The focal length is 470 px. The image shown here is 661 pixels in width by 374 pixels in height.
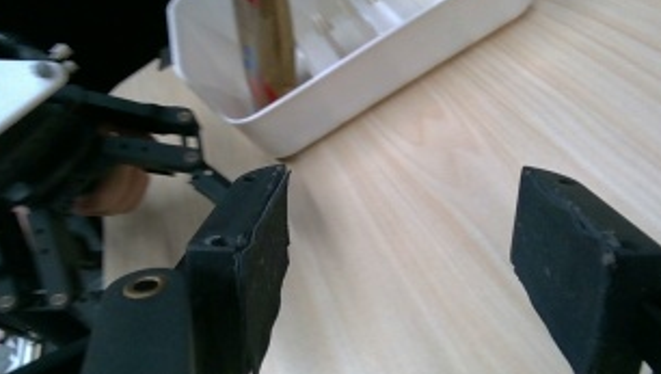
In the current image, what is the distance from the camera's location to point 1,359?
4.384ft

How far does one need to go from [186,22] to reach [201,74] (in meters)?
0.055

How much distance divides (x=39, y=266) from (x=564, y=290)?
0.234 m

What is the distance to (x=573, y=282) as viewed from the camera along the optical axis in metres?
0.077

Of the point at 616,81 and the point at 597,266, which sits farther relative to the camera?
the point at 616,81

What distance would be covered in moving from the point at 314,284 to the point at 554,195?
0.626 ft

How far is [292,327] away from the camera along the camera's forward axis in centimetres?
25.2

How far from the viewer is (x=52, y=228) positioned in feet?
0.769

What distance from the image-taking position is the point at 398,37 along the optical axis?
0.915ft

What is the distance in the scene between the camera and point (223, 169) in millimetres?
361

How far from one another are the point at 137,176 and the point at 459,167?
0.190 m

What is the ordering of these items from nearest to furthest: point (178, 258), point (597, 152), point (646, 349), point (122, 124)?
point (646, 349)
point (597, 152)
point (122, 124)
point (178, 258)

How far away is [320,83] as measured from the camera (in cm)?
28.4

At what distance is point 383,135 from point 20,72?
0.194m

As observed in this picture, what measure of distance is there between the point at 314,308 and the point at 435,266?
6.8 cm

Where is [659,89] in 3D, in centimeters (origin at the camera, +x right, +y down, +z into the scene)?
(16.9, -5.0, 22.8)

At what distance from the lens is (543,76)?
26.9cm

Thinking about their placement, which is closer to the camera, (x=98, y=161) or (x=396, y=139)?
(x=98, y=161)

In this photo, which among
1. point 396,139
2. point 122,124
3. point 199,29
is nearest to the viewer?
point 122,124

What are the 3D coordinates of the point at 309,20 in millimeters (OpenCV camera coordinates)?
(-17, -144, 399)

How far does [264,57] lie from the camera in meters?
0.298

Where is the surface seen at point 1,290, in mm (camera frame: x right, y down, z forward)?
(-149, 47, 223)

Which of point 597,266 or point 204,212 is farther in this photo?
point 204,212
